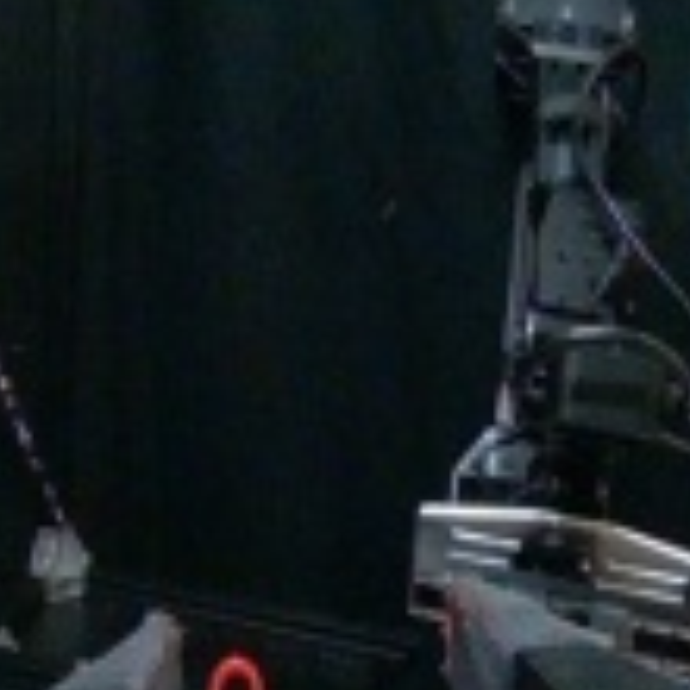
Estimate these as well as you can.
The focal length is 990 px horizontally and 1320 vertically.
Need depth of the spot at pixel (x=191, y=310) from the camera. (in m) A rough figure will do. 0.88 metres
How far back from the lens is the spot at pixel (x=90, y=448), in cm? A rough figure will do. 88 centimetres
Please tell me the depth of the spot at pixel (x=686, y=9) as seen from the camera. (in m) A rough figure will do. 0.80 metres
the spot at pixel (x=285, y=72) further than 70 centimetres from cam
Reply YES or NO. YES
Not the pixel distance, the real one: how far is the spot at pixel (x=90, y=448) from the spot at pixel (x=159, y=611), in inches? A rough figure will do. 5 inches
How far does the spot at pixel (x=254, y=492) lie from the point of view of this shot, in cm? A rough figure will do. 88 centimetres
